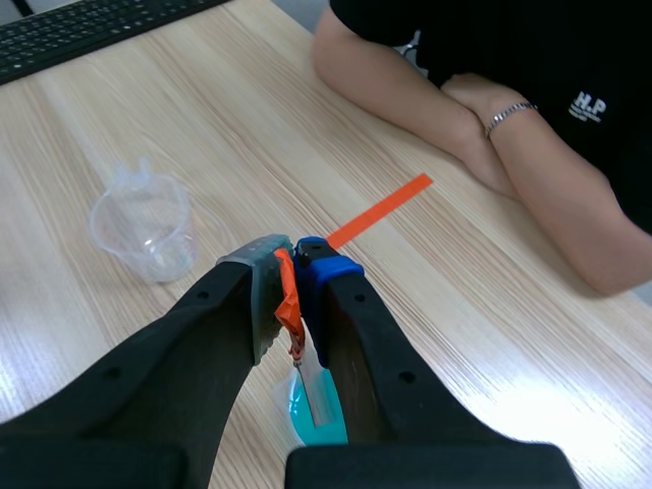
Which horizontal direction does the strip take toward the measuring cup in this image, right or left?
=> Left
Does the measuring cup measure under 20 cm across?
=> Yes
